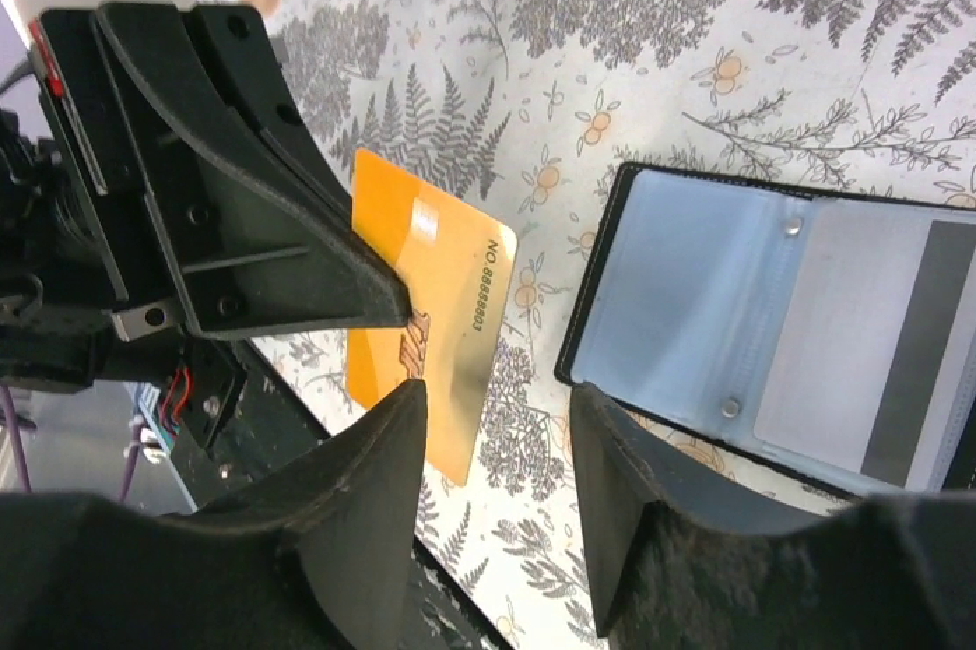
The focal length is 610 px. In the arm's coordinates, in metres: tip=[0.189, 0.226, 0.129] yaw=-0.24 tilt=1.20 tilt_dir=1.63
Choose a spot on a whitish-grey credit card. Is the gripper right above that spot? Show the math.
Whitish-grey credit card: at (908, 269)
Spot straight below the gripper: (679, 417)
Gap right in the image ≈ 0.082 m
Gap up in the image ≈ 0.044 m
Image right, in the arm's axes = (cos(yaw), sin(yaw)) = (cos(-0.24), sin(-0.24)) = (0.971, -0.238)
Image up, in the arm's axes = (-sin(yaw), cos(yaw)) = (0.238, 0.971)
Move = gap right × image right + gap up × image up = 0.082 × (0.971, -0.238) + 0.044 × (0.238, 0.971) = (0.090, 0.023) m
New position = tip + move = (0.189, 0.226) + (0.090, 0.023) = (0.279, 0.249) m
Distance to move = √(0.090² + 0.023²) = 0.093 m
Lined up (within 0.02 m)? 0.093 ≥ 0.02, so no
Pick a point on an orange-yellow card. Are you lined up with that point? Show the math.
Orange-yellow card: at (448, 248)
Spot straight below the gripper: (679, 417)
Gap right in the image ≈ -0.002 m
Gap up in the image ≈ 0.034 m
Image right, in the arm's axes = (cos(yaw), sin(yaw)) = (cos(-0.24), sin(-0.24)) = (0.971, -0.238)
Image up, in the arm's axes = (-sin(yaw), cos(yaw)) = (0.238, 0.971)
Move = gap right × image right + gap up × image up = -0.002 × (0.971, -0.238) + 0.034 × (0.238, 0.971) = (0.006, 0.033) m
New position = tip + move = (0.189, 0.226) + (0.006, 0.033) = (0.195, 0.259) m
Distance to move = √(0.006² + 0.033²) = 0.034 m
Lined up (within 0.02 m)? 0.034 ≥ 0.02, so no
